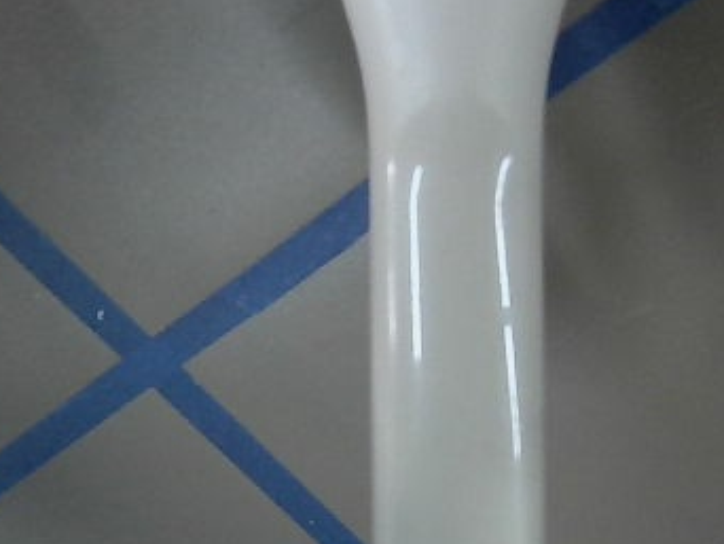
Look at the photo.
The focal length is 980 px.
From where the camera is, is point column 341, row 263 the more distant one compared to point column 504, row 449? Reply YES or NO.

YES

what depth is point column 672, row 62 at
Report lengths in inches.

It's roughly 7.8 inches from the lens.

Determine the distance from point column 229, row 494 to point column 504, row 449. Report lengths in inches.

It's about 5.6 inches.

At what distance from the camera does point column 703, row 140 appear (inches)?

It's about 8.1 inches away.

